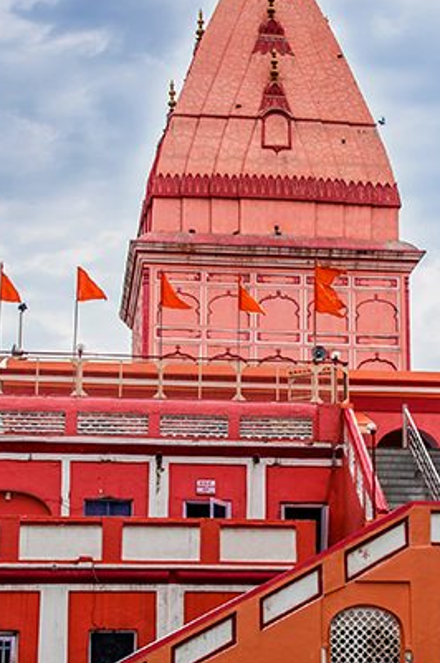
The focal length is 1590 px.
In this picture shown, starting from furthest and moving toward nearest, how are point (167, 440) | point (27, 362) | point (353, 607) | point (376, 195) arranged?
point (376, 195) → point (27, 362) → point (167, 440) → point (353, 607)

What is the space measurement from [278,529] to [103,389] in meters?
12.4

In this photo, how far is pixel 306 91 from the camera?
52.6 meters

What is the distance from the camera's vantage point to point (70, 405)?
3405 centimetres

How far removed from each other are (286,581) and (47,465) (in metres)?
9.79

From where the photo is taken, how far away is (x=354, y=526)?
31.6m

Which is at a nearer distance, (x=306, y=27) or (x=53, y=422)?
(x=53, y=422)

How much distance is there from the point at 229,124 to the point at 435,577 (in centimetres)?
2840

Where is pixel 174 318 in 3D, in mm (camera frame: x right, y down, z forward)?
(-1366, -400, 47732)

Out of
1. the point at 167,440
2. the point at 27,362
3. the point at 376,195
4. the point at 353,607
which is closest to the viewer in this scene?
the point at 353,607

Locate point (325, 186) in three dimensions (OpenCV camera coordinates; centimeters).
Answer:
(335, -464, 5045)

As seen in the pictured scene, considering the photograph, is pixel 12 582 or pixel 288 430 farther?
pixel 288 430

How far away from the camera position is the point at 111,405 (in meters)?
34.1

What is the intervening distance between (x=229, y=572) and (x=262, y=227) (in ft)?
76.1

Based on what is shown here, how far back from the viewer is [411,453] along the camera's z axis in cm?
3322

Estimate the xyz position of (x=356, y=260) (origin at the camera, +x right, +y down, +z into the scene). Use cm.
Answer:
(424, -221, 4913)

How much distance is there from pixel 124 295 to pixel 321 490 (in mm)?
21916

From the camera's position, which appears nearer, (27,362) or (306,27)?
(27,362)

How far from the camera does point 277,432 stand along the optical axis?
3446 centimetres

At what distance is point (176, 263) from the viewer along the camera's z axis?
4867 centimetres

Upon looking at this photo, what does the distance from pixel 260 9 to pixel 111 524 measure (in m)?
30.4

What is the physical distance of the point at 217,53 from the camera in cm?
5314

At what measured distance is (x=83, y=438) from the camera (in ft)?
110
